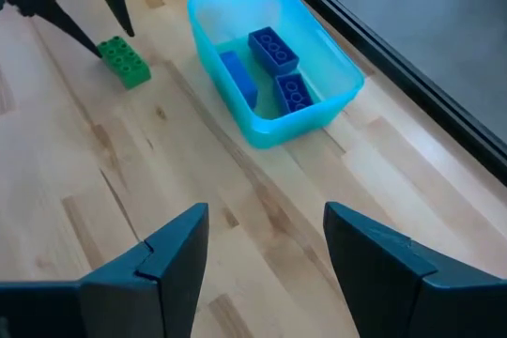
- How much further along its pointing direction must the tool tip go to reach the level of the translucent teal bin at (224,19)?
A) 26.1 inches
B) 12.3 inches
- B
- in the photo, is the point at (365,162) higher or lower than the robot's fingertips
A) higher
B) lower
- A
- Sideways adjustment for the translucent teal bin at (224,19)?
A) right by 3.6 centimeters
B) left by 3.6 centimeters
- B
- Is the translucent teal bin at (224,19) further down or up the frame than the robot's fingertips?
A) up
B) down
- A
